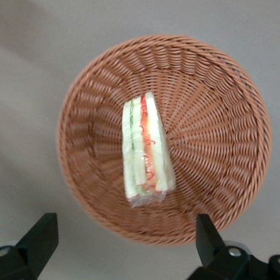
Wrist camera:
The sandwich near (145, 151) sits 28.5 cm from the camera.
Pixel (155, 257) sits 40.6 cm from the camera.
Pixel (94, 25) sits 36.7 cm from the camera.
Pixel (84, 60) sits 37.7 cm from the camera.
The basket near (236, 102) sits 31.7 cm from the camera.
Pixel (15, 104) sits 40.6 cm from the camera.
